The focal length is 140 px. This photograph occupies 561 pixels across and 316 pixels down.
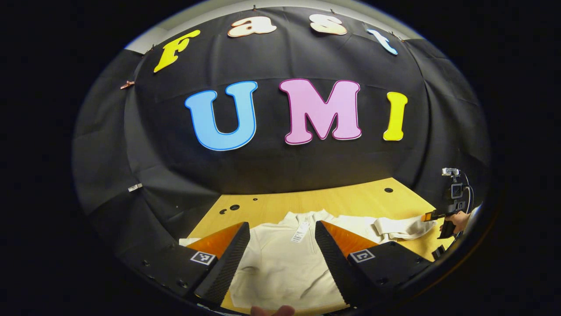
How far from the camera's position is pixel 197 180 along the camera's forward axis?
68.4 centimetres

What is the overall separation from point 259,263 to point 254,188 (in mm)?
460

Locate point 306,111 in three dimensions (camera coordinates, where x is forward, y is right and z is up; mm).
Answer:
(522, 110, 225)

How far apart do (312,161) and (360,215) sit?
35.5cm

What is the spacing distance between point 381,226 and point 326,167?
15.87 inches

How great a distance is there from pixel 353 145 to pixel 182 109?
2.706 feet

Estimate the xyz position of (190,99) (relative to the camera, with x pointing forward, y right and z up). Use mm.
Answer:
(477, -391, 307)

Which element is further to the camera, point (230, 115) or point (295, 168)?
point (295, 168)

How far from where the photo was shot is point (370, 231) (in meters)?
0.369

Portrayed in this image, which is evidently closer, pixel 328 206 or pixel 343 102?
pixel 343 102

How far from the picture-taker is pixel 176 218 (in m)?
0.614

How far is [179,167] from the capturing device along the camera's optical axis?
24.56 inches

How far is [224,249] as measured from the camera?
3.32 inches

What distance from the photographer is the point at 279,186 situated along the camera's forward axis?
72.0cm

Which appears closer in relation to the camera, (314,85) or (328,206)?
(314,85)

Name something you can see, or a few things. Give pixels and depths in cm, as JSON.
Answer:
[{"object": "hanging tag", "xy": [300, 231], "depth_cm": 45.4}]

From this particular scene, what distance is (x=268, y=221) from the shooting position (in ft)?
1.777

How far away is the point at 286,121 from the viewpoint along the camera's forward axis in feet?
1.797
